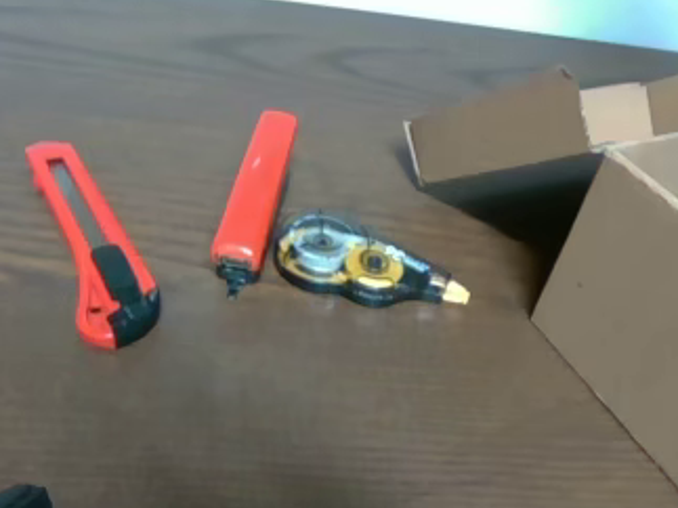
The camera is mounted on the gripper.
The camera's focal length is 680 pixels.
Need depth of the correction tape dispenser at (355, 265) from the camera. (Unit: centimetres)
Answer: 32.6 cm
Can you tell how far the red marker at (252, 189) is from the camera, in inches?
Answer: 12.7 in
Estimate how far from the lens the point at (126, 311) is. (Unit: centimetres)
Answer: 28.7 cm
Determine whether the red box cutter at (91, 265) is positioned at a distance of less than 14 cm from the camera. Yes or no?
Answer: no
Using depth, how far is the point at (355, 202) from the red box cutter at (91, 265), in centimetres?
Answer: 14.8 cm
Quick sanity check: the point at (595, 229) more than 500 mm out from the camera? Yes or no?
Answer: no
